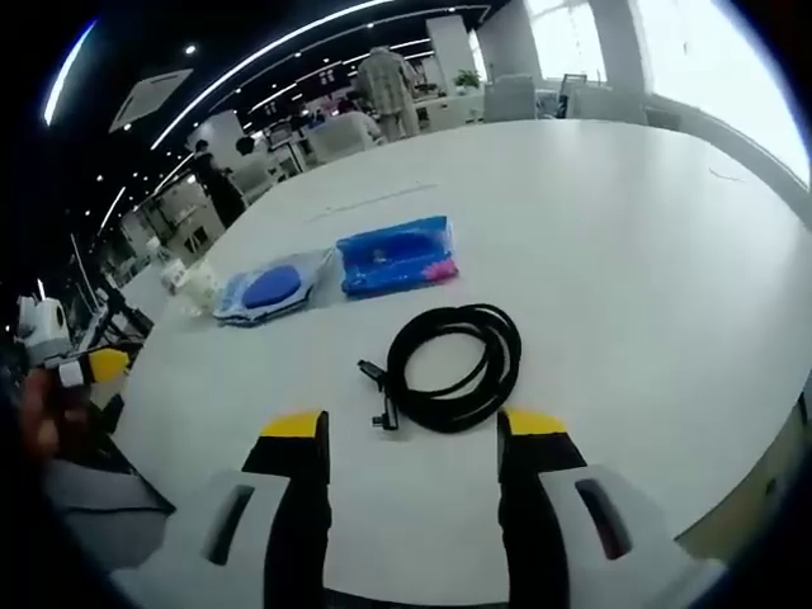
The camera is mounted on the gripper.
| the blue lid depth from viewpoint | 13.6 inches |
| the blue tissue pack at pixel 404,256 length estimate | 4.9 inches |
